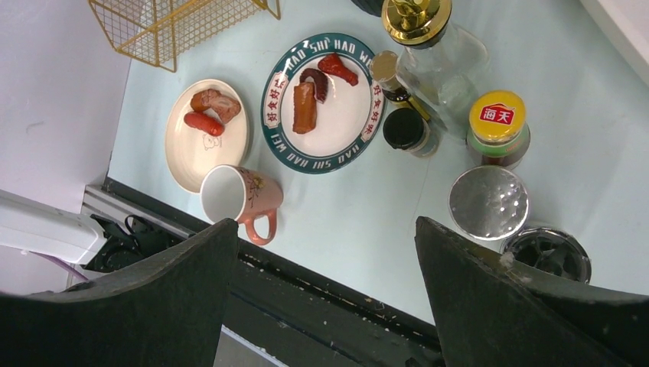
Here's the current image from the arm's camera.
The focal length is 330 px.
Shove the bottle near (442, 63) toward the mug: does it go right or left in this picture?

left

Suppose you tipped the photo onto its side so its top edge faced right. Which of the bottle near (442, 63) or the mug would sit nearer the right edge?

the bottle

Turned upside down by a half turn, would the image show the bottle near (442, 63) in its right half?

no

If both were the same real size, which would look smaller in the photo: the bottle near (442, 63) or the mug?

the mug

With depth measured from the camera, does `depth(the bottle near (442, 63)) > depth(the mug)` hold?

no

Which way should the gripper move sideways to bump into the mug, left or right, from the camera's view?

left

